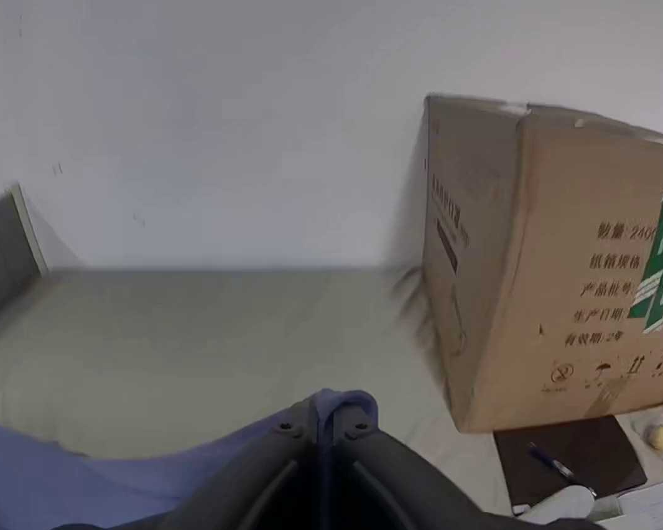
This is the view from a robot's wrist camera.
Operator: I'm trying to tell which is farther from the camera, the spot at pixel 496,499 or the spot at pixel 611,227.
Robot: The spot at pixel 496,499
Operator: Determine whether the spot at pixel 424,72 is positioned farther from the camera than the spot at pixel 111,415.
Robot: Yes
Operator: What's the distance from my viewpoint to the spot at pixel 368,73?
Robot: 33 inches
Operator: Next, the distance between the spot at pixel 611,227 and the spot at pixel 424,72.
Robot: 26 inches
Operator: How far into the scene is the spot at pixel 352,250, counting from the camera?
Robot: 43 inches
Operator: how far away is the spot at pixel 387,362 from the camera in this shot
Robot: 29 inches
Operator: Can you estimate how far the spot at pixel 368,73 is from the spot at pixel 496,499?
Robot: 38 inches
